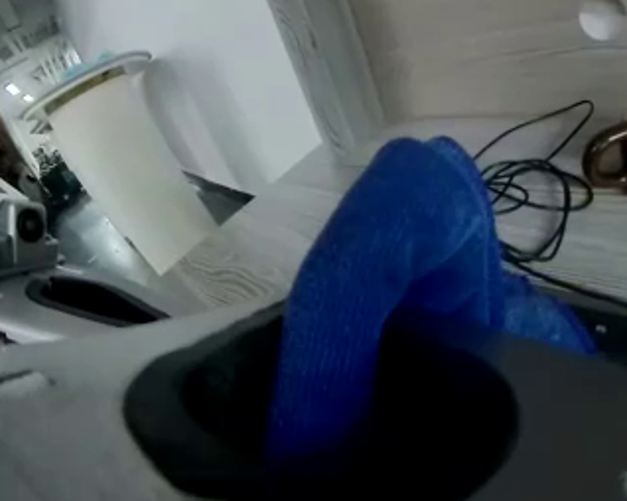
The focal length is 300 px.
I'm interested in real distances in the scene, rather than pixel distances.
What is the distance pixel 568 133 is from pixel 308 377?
0.339 meters

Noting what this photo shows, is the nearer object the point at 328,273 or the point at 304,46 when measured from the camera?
the point at 328,273

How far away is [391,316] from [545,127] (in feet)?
1.055

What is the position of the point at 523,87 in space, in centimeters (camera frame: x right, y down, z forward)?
(25.2, -17.5, 26.4)

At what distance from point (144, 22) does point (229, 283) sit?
1.195 meters

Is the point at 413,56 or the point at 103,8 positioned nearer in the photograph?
the point at 413,56

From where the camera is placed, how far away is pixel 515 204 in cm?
20.7

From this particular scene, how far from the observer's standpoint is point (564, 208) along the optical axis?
177mm

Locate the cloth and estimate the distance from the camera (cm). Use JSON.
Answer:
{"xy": [389, 267], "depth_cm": 8.2}

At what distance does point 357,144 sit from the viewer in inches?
15.61

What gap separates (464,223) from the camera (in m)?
0.094

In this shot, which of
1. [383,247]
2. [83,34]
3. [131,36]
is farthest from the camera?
[83,34]

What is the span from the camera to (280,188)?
39.2cm

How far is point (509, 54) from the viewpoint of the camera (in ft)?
0.804

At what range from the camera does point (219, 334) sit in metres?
0.083

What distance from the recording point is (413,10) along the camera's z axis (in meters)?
0.272

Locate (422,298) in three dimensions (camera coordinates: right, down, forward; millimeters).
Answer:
(36, 17, 99)

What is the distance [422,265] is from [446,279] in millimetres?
16
